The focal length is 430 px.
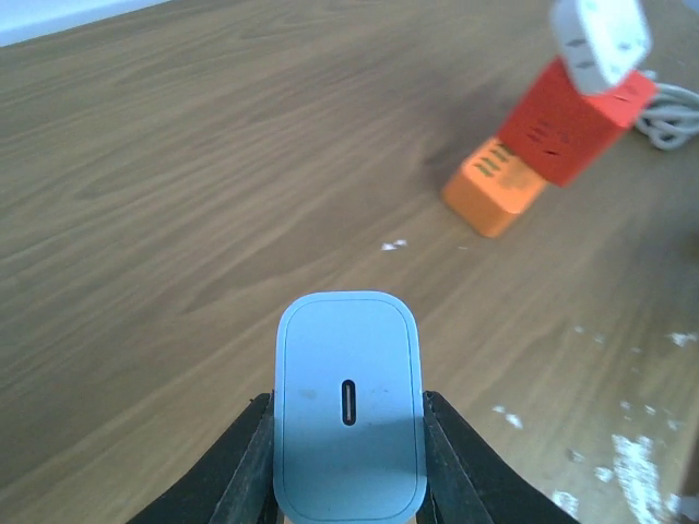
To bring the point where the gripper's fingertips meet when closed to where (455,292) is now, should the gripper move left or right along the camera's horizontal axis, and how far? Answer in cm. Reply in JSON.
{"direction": "right", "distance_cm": 6.7}

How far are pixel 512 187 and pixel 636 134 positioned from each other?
21.9 centimetres

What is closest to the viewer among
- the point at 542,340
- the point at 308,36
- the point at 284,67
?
the point at 542,340

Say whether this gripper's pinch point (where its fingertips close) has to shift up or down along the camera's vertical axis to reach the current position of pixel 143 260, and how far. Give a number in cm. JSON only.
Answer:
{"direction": "up", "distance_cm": 3.8}

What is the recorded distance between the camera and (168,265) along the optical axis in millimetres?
231

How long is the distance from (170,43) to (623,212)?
37.4 centimetres

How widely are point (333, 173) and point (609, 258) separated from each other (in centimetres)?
21.5

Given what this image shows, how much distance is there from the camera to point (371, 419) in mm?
79

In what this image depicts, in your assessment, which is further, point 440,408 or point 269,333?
point 269,333

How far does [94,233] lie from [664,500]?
13.73 inches

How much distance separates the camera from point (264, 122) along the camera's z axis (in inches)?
11.61

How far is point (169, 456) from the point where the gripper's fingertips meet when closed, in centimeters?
13.5

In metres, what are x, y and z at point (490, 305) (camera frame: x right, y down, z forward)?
(0.091, 0.024, 0.271)

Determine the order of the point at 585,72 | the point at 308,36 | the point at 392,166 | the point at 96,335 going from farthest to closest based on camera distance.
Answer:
the point at 308,36
the point at 392,166
the point at 585,72
the point at 96,335

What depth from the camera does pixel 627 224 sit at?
0.34m

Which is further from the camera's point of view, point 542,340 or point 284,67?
point 284,67

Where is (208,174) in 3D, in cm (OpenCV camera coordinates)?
(-8.6, -5.7, 26.4)

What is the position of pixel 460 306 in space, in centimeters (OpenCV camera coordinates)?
(6.9, 2.5, 26.5)

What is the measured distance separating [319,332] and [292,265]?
169 mm

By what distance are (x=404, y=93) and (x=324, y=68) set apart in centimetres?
6.7

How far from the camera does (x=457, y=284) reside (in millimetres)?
272

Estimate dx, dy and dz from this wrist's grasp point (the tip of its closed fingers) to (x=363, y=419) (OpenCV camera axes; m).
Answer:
(0.002, -0.006, -0.016)

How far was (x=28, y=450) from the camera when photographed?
0.18 metres

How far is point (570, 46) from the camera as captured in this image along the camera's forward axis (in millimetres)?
230

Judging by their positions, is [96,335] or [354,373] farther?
[96,335]

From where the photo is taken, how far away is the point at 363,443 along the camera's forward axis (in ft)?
0.26

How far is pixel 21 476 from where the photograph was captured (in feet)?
0.57
